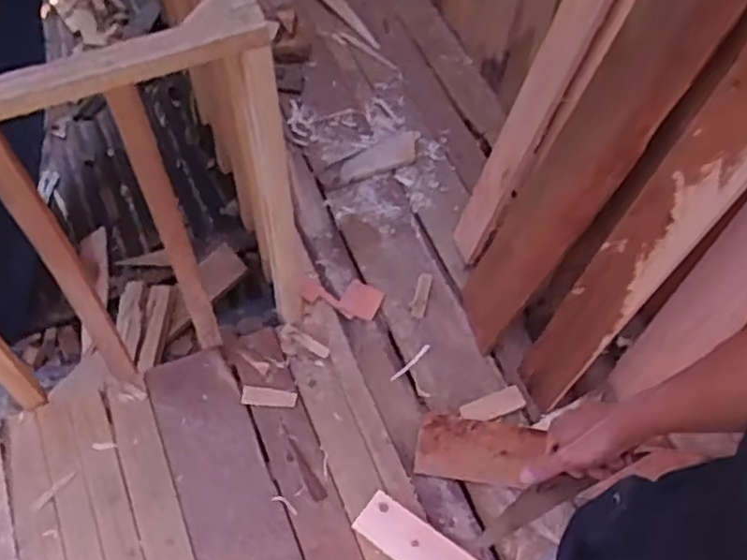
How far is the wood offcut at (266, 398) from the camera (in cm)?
150.4
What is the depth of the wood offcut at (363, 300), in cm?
161.4
